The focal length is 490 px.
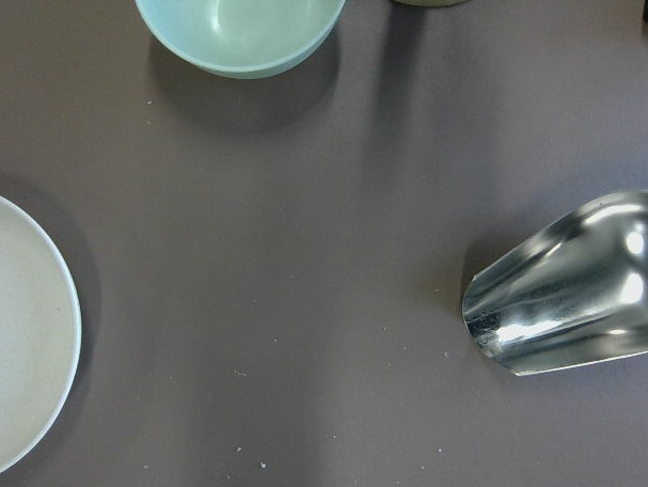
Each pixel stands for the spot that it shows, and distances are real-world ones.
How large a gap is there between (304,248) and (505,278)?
0.437 feet

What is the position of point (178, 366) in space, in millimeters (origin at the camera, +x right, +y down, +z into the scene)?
(-100, 85, 341)

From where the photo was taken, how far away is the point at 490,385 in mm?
332

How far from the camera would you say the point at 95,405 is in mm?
343

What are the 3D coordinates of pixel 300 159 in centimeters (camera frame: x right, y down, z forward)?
(-1.6, -5.9, 34.5)

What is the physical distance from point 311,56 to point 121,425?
289 millimetres

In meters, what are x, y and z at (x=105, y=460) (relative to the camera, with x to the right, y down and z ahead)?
(-0.150, 0.149, 0.341)

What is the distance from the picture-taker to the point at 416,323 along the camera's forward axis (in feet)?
1.102

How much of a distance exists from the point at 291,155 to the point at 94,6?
0.594ft

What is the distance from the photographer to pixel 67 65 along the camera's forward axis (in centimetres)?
35.4

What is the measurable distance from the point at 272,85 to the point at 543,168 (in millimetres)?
197

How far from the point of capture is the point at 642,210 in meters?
0.295

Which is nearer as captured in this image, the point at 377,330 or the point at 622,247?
the point at 622,247

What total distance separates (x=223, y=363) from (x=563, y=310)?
0.732ft

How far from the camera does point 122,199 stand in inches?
13.73

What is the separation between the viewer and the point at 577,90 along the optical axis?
0.339 metres

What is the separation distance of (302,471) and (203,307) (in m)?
0.130

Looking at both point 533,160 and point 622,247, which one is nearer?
point 622,247

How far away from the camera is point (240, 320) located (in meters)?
0.341

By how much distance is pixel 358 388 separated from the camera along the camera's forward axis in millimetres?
335
